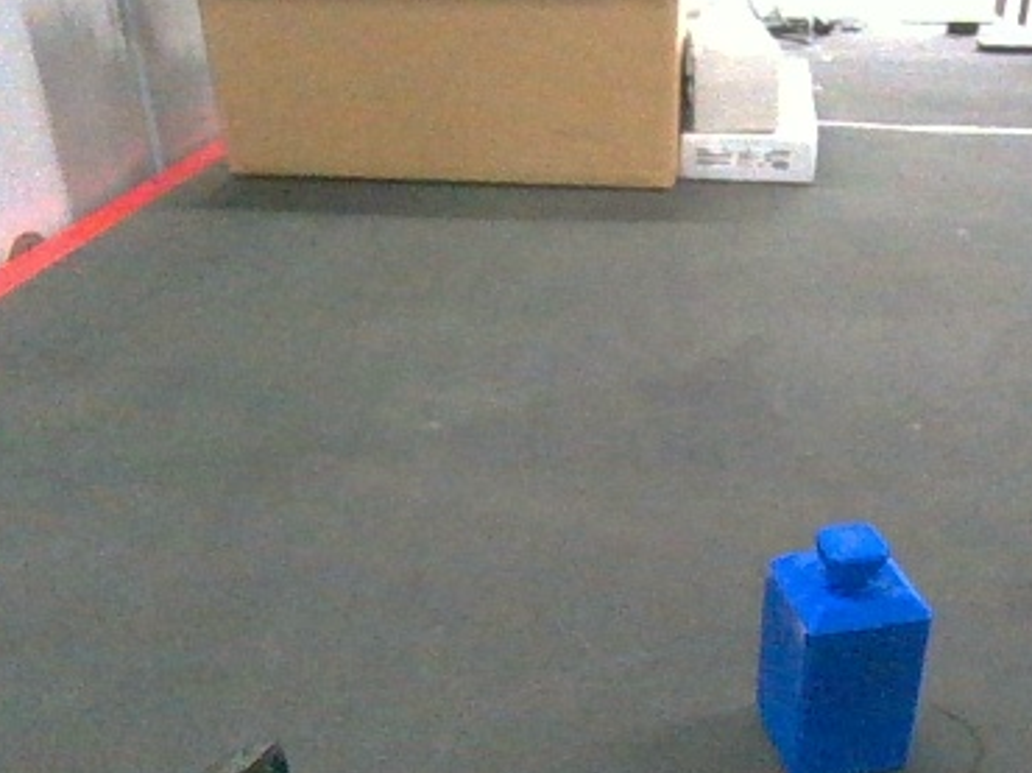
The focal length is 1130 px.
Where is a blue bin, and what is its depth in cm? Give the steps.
Pixel: (843, 618)
Opposite edges: (763, 648), (924, 659)
Size in pixels = √((924 - 763)² + (659 - 648)²) = 161 px
Physical size ≈ 5.8 cm
Depth = focal length × physical size / size in pixels = 1130 × 5.8 / 161 = 40.7 cm
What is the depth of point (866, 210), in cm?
107.9
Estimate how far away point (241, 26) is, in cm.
107.0
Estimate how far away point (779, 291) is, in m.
0.876
